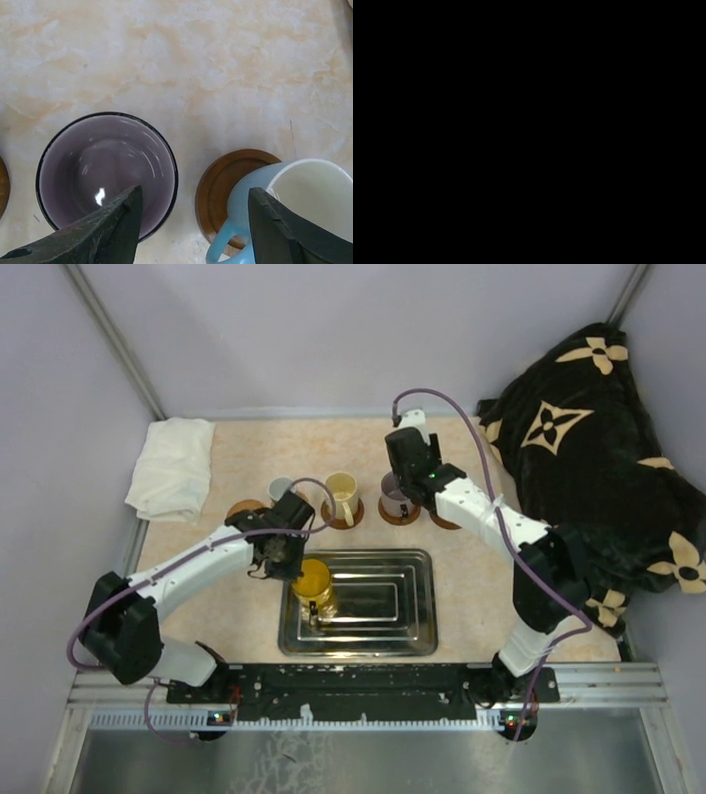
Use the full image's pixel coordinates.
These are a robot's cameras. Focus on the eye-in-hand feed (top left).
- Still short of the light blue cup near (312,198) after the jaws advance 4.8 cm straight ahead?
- Yes
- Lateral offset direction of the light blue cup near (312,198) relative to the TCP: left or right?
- Right
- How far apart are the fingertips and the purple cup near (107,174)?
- 15.5 cm
